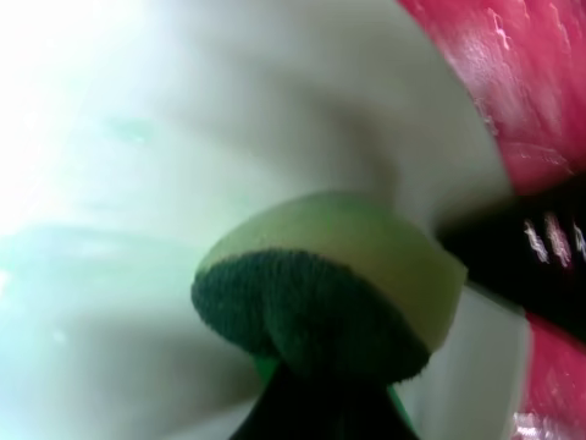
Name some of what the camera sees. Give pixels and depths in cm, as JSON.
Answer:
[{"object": "plate", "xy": [120, 183], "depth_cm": 8.0}, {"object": "yellow-green sponge", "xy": [327, 287], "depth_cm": 7.5}]

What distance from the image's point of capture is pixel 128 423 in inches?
3.48

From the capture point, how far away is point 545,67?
116 mm

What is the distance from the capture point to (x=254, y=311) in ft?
0.266

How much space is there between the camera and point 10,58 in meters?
0.073

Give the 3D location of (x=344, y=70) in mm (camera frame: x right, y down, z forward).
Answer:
(12, -35, 93)

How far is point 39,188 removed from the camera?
7.7 cm

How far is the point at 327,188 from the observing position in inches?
3.67

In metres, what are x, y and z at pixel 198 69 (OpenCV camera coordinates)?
(-0.019, -0.030, 0.082)

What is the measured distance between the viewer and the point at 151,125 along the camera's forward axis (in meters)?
0.081

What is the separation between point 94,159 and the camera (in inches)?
3.09

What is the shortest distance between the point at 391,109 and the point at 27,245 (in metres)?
0.084

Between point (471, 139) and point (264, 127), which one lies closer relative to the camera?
point (264, 127)

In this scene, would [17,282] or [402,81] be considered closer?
[17,282]

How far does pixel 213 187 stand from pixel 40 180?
0.031m

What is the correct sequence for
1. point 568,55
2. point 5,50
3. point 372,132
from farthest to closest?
point 568,55 > point 372,132 > point 5,50

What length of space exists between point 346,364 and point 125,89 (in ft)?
0.220
